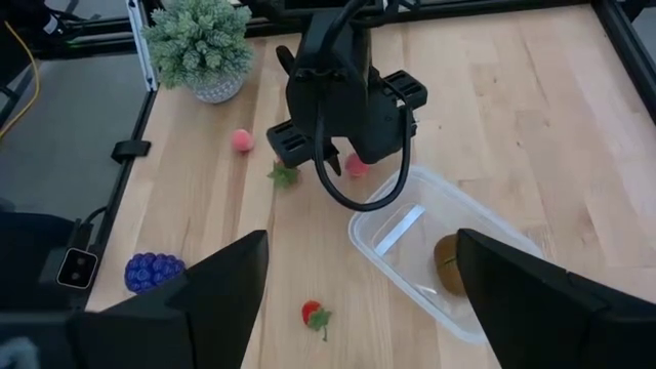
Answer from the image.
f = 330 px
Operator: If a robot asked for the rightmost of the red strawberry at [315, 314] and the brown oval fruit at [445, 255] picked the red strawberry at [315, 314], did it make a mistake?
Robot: yes
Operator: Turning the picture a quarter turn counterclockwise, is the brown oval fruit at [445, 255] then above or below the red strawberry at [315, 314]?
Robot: above
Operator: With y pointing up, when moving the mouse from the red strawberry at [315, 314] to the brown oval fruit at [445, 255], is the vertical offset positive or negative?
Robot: positive
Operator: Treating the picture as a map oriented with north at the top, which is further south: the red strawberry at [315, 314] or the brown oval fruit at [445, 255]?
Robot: the red strawberry
